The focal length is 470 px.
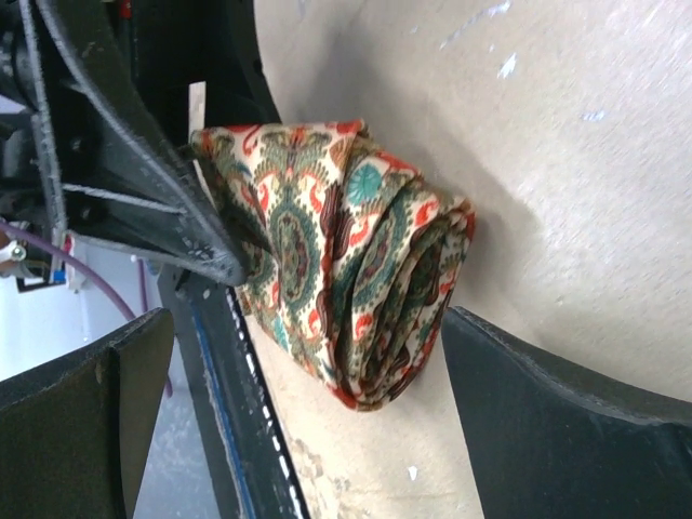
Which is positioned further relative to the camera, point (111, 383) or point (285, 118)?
point (285, 118)

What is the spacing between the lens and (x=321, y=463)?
0.842 feet

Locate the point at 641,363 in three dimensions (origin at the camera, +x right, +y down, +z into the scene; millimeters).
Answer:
(82, 29, 135)

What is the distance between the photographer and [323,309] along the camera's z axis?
165 millimetres

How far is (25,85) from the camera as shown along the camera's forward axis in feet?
0.62

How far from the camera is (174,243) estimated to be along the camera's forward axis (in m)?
0.18

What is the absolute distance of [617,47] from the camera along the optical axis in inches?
5.51

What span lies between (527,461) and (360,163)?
0.11m

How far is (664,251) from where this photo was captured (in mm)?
131

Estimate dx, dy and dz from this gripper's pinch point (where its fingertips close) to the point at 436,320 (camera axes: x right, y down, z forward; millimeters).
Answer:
(47, 6, 33)

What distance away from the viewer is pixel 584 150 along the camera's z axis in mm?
147

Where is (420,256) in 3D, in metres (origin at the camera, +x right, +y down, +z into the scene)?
(0.025, -0.001, 0.162)

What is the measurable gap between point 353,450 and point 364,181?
0.14 metres

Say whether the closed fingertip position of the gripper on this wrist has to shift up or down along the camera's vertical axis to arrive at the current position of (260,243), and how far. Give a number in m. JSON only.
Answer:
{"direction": "up", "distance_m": 0.024}

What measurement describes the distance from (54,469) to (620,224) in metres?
0.15

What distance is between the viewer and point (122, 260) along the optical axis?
1.832ft

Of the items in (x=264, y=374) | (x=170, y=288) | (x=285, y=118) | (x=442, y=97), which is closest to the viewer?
(x=442, y=97)

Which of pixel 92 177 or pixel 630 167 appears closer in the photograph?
pixel 630 167

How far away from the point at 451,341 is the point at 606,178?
0.07m

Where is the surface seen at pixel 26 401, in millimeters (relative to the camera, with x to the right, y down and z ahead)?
(-51, 23, 71)

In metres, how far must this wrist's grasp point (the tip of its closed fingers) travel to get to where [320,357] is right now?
0.03

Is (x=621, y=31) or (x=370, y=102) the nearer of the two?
(x=621, y=31)

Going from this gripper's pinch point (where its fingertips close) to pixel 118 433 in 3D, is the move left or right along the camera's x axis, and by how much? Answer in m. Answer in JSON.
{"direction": "left", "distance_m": 0.039}

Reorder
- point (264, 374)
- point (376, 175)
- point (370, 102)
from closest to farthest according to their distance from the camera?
point (376, 175), point (370, 102), point (264, 374)

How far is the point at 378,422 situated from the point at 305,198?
0.12 meters

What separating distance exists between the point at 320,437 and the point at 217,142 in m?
0.17

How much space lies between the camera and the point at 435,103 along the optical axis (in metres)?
0.19
